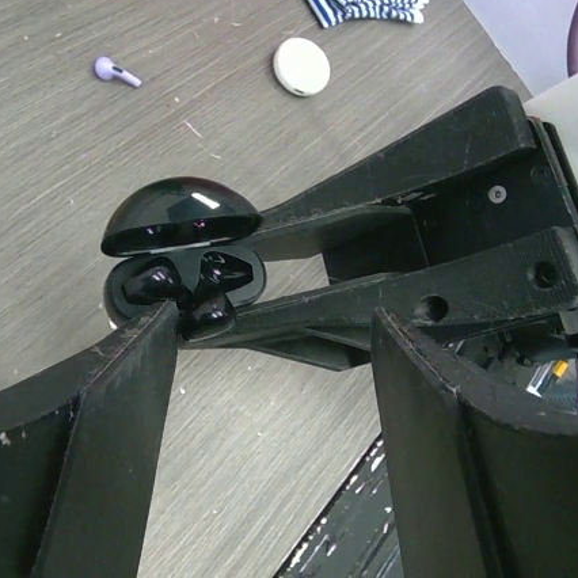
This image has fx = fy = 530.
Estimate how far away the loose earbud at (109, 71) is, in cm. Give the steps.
Actual size ≈ 3.0 cm
Endpoints: (95, 62), (132, 87)
Size in the image = √((132 − 95)² + (87 − 62)²) = 45 px
Distance from the camera = focal length × actual size / size in the image = 530 × 3.0 / 45 = 35.3 cm
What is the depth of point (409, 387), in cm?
10.4
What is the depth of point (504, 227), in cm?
17.0
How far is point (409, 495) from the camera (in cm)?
10.4
